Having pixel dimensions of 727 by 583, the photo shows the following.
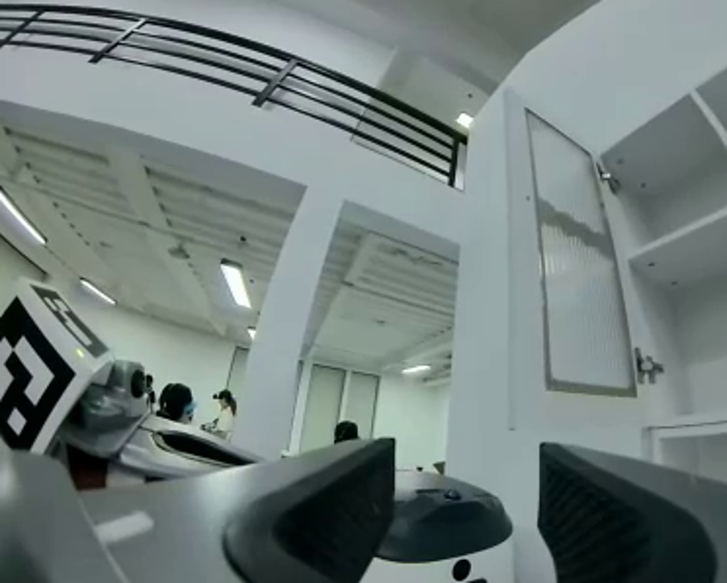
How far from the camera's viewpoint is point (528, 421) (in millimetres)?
254

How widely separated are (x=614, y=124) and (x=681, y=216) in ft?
1.71

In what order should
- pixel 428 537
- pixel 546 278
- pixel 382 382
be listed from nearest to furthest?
pixel 546 278
pixel 428 537
pixel 382 382

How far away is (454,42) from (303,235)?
10.454 ft

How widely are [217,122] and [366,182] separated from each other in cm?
96.7

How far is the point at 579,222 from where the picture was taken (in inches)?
15.81

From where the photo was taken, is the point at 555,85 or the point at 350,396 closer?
the point at 555,85

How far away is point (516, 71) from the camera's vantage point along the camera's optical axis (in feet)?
5.49

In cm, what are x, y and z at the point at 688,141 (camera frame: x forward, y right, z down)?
(36.5, 70.9, -37.4)

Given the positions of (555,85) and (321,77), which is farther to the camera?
(321,77)

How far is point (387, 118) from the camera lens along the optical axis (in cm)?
227.8

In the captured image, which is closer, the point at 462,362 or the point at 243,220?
the point at 462,362

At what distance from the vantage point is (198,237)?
116.45 inches

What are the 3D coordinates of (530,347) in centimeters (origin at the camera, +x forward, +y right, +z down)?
(29.0, 18.4, 6.4)

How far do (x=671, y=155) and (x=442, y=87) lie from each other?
11.597 ft

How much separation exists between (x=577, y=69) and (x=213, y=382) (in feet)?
23.62

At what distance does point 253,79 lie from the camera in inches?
79.87

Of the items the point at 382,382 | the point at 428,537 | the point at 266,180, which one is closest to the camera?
the point at 428,537

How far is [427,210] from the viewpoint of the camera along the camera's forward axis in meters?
1.77

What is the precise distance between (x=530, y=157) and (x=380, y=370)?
6320 millimetres

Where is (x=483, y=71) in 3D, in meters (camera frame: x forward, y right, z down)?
(2.742, 1.191, -2.562)

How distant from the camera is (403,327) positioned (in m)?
4.05

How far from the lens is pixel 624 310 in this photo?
360 mm
